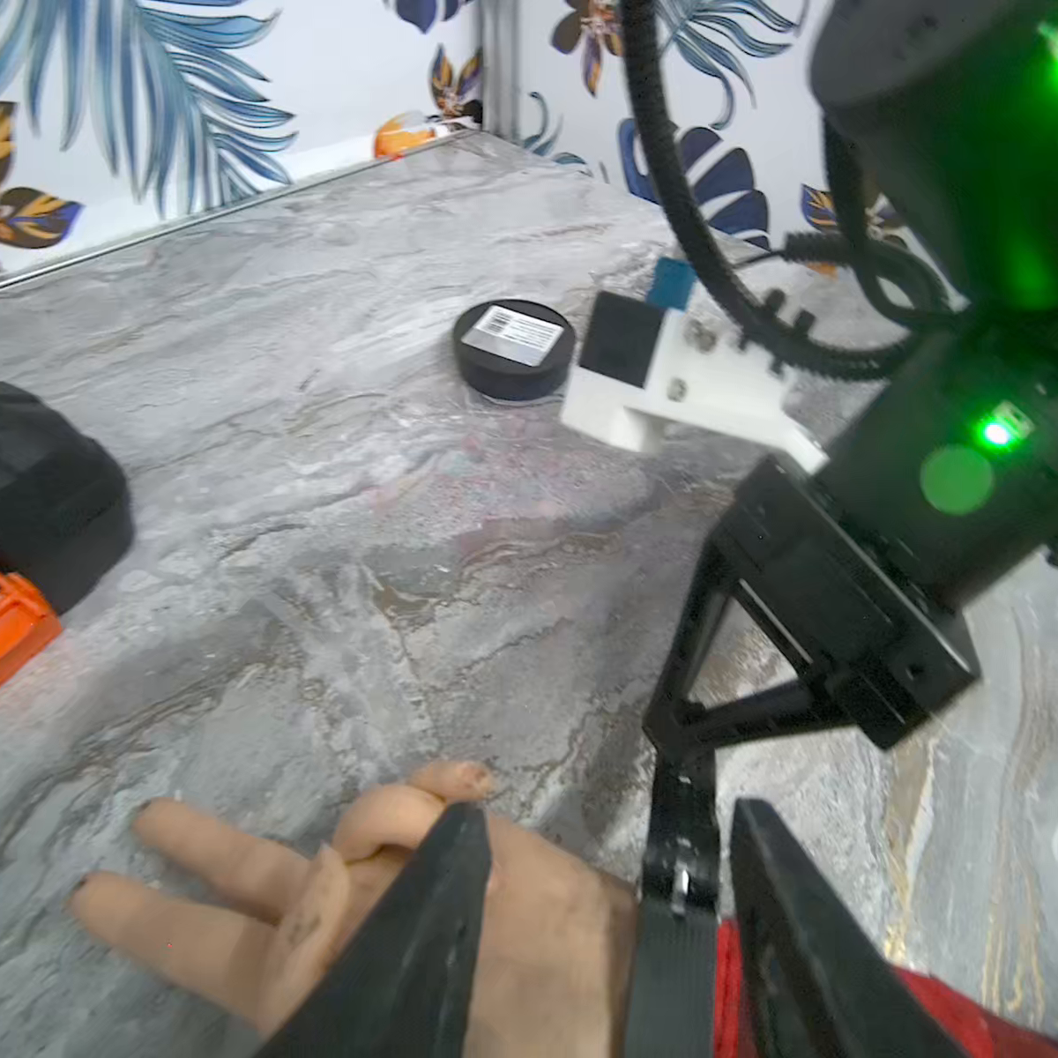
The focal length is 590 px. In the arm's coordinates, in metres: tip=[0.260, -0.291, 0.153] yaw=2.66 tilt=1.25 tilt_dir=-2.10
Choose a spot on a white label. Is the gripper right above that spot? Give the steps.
White label: pixel (514, 336)
Spot straight below the gripper: (568, 947)
Gap right in the picture ≈ -0.047 m
Gap up in the picture ≈ 0.319 m
Picture right, in the arm's axes = (cos(yaw), sin(yaw)) = (cos(2.66), sin(2.66)) = (-0.886, 0.463)
Picture up, in the arm's axes = (-sin(yaw), cos(yaw)) = (-0.463, -0.886)
Move = gap right × picture right + gap up × picture up = -0.047 × (-0.886, 0.463) + 0.319 × (-0.463, -0.886) = (-0.106, -0.304) m
Goal = tip + move = (0.260, -0.291) + (-0.106, -0.304) = (0.154, -0.595) m
Length of the move = √((-0.106)² + (-0.304)²) = 0.322 m
Lined up (within 0.02 m)? 0.322 ≥ 0.02, so no
